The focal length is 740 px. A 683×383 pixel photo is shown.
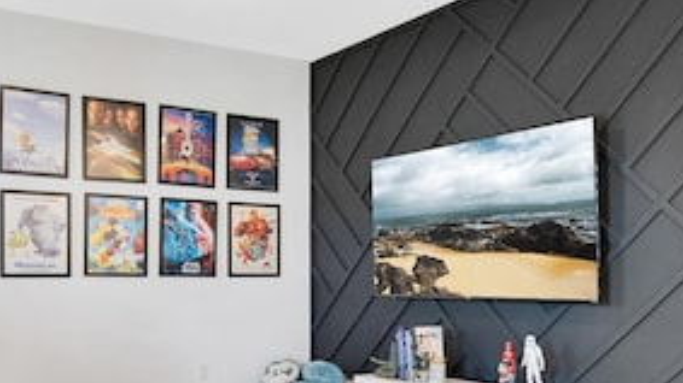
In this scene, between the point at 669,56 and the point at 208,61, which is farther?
the point at 208,61

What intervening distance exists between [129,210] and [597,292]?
9.37 feet

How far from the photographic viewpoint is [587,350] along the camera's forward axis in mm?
3960

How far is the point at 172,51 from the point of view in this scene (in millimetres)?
5188

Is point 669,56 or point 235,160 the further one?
point 235,160

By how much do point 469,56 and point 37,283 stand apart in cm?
297

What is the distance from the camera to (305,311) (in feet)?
18.7

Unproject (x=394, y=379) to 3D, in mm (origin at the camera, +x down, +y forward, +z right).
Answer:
(1149, 4518, 309)

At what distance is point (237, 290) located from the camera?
210 inches

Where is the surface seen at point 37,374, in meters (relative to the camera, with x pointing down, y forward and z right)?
(1.15, 4.31, -1.91)

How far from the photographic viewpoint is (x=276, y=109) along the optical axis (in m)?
5.72

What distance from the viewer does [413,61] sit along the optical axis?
199 inches

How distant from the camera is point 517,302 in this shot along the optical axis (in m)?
4.29

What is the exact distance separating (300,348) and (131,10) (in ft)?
9.00

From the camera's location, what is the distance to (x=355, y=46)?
5533 millimetres

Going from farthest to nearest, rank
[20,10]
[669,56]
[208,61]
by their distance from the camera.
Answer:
[208,61], [20,10], [669,56]

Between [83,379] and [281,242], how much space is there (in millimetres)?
1845

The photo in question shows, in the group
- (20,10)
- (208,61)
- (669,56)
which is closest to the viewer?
(669,56)

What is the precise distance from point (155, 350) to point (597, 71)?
10.2 feet

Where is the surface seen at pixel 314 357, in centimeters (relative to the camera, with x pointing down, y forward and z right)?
(129, 565, -21)

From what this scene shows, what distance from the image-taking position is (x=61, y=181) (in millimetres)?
4572

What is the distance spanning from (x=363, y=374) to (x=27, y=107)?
281 centimetres

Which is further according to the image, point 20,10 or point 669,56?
point 20,10
